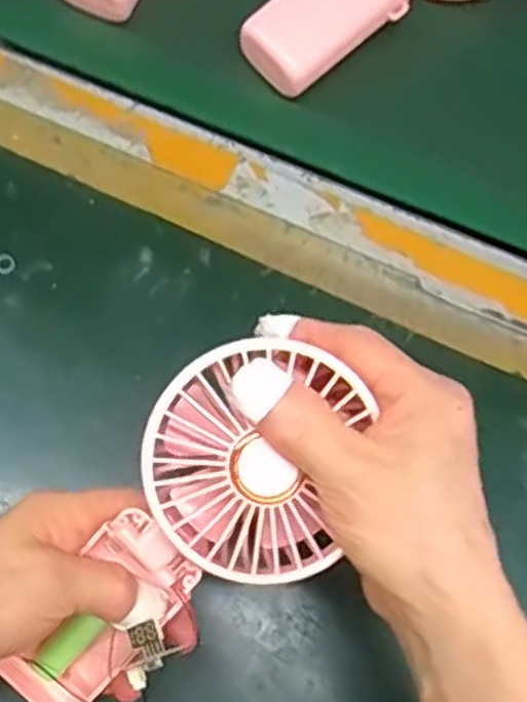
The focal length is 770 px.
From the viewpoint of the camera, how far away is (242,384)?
25.6 centimetres

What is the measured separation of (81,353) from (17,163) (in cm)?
10.7

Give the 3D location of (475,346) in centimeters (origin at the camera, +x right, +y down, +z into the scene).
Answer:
(10.3, 0.0, 39.7)

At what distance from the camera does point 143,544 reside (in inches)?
10.84

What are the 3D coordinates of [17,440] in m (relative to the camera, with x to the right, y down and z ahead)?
(-0.119, 0.043, 0.360)

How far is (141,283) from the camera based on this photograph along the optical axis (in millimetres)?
389

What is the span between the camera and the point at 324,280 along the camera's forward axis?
39.9 centimetres

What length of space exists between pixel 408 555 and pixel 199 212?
0.719ft

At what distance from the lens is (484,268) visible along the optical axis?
0.412 metres

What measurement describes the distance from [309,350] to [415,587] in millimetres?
87

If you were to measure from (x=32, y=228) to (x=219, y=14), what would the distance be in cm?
15.9

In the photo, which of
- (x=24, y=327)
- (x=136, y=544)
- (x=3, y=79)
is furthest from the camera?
(x=3, y=79)

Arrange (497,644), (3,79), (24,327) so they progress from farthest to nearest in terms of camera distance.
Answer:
(3,79) > (24,327) > (497,644)

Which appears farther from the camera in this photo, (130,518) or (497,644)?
(130,518)

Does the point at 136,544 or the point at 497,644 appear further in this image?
the point at 136,544

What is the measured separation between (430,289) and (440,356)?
0.034 meters

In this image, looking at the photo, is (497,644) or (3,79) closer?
(497,644)

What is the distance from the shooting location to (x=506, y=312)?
1.323ft

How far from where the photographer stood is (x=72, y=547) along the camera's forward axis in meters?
0.275

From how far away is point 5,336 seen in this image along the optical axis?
0.373 meters

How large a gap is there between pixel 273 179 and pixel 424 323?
0.107 metres

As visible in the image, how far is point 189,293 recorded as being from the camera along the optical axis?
39.1cm

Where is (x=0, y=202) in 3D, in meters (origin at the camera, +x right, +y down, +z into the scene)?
(-0.135, -0.074, 0.396)
